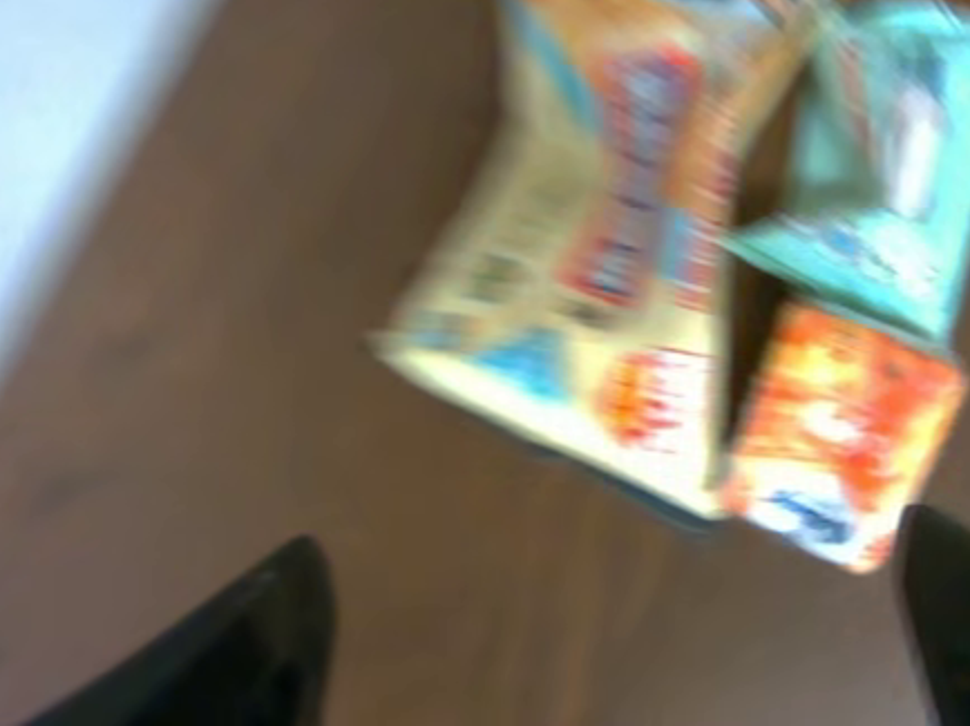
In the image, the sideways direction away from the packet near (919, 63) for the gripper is left.
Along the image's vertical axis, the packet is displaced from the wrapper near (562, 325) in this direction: up.
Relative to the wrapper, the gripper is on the right.
